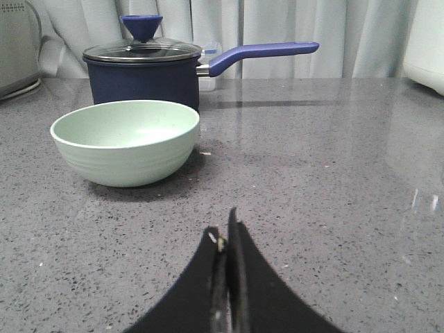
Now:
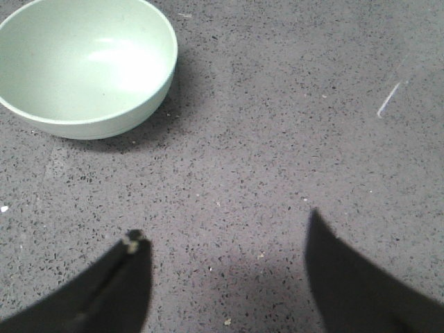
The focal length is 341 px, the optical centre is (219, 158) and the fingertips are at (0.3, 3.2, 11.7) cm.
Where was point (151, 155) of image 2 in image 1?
[174, 202]
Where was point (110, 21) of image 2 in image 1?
[148, 123]
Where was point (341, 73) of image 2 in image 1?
[338, 154]
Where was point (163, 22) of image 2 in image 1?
[189, 112]
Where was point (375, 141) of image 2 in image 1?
[382, 190]
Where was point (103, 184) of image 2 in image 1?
[128, 221]
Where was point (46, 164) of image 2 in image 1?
[78, 210]
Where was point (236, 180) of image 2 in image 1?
[253, 215]
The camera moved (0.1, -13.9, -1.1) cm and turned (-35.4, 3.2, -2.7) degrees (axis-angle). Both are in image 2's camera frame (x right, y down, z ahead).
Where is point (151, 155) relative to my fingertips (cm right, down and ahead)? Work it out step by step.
Same point in image 1: (174, 202)
Lens distortion: small
With the camera's turn undone = (174, 202) rotated by (35.4, -3.2, 2.7) degrees = (150, -28)
Shift in y = -28 − 155 = -183 px
Pixels from centre = -28 − 158 = -186 px
Depth = (focal length × move down − pixels from centre × move ahead) ÷ shift = (341 × (-13.9) − (-186) × (-1.1)) ÷ (-183) = (-4739.9 − 204.6) ÷ (-183) = -4944.5 ÷ (-183) = 27.0 cm
Right of the camera = (x − centre x) × depth ÷ focal length = (151 − 219) × 27.0 ÷ 341 = -5.4 cm
Down from the camera = (y − centre y) × depth ÷ focal length = (155 − 158) × 27.0 ÷ 341 = -0.2 cm
Offset = (right, down, depth) − fingertips = (-5.4, -0.2, 27.0) − (0.3, 3.2, 11.7) = (-5.7, -3.4, 15.3) cm
Is that point where the fingertips would close? no
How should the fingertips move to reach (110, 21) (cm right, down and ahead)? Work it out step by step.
Same point in image 1: (148, 123)
Lens distortion: small
With the camera's turn undone = (148, 123) rotated by (35.4, -3.2, 2.7) degrees = (109, -150)
Shift in y = -150 − 21 = -171 px
Pixels from centre = -150 − 158 = -308 px
Depth = (focal length × move down − pixels from centre × move ahead) ÷ shift = (341 × (-13.9) − (-308) × (-1.1)) ÷ (-171) = (-4739.9 − 338.8) ÷ (-171) = -5078.7 ÷ (-171) = 29.7 cm
Right of the camera ≈ -9.4 cm
Down from the camera ≈ -11.8 cm
Offset = (right, down, depth) − fingertips = (-9.4, -11.8, 29.7) − (0.3, 3.2, 11.7) = (-9.7, -15.0, 18.0) cm
Is that point where the fingertips would close? no
